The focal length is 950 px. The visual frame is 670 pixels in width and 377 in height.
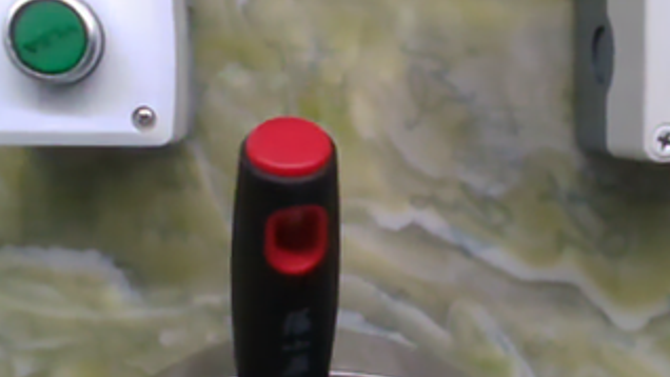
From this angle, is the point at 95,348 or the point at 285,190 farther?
the point at 95,348

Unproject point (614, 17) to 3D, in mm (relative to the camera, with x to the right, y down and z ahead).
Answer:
(98, -60, 340)

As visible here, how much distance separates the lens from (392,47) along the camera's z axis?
39.1 centimetres

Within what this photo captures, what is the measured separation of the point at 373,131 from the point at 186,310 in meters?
0.109

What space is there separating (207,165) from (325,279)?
193mm

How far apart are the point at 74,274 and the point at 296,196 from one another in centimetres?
22.9

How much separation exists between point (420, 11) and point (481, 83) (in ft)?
0.125

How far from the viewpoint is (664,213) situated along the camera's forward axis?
1.319ft

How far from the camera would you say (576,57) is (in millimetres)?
393

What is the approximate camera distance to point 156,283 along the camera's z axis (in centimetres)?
39.7

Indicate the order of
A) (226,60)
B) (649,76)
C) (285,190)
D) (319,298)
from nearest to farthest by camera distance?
(285,190), (319,298), (649,76), (226,60)

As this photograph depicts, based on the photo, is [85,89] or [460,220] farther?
[460,220]

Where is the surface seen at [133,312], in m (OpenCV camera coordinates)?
(-0.084, 0.052, 0.397)

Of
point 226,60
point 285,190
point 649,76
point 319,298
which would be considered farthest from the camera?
point 226,60

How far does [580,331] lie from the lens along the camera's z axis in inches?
15.98

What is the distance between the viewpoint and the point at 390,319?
402mm

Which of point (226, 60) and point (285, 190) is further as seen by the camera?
point (226, 60)

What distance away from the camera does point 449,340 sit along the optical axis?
404mm

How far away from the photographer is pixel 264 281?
0.206 m

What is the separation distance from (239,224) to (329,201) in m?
0.021

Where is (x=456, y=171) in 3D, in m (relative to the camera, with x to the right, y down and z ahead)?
(0.050, -0.007, 0.397)

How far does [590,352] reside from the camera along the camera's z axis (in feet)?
1.334

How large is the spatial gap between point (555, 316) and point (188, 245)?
15.9 cm
